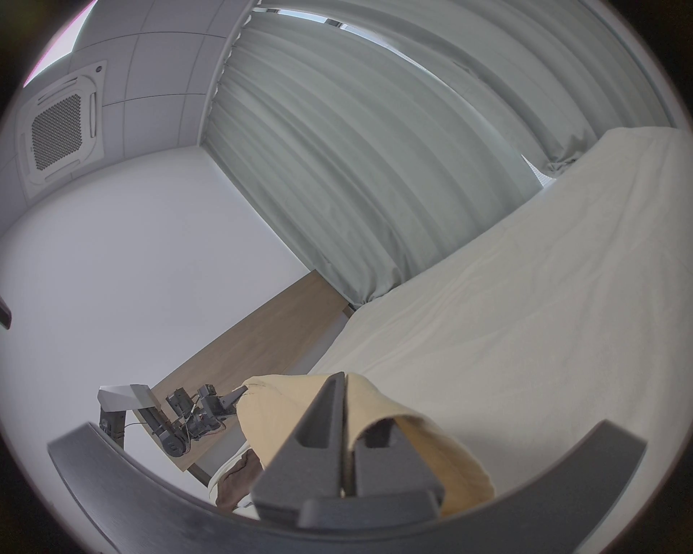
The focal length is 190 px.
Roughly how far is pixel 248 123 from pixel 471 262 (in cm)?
183.1

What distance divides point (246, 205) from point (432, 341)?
1.769 meters

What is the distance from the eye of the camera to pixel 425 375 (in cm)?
36.8

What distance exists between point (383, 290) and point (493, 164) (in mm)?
976

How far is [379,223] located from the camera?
111.8 centimetres

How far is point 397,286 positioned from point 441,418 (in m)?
0.992

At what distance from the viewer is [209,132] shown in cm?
138.7

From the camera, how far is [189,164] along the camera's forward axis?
135.6cm

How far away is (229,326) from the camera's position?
991 millimetres

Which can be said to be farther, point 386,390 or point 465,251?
point 465,251

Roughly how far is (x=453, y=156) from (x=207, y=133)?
2349mm

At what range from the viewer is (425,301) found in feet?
2.306

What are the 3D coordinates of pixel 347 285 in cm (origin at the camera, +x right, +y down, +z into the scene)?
(1.2, 6.4, 145.4)

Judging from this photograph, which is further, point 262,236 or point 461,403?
point 262,236

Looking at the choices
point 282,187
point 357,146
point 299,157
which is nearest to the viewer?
point 357,146

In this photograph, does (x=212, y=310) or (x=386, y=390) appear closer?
(x=386, y=390)

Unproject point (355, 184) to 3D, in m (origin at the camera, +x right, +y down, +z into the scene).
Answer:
(0.059, -0.554, 1.045)

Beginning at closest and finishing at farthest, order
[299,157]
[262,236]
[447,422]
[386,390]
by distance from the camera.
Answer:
[447,422], [386,390], [299,157], [262,236]

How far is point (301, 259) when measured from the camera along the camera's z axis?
5.001 ft

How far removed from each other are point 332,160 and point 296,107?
456mm

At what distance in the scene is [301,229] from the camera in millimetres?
1400

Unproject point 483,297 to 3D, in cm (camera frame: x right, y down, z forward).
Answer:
(36.6, 5.1, 42.6)

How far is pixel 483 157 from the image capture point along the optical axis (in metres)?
0.643
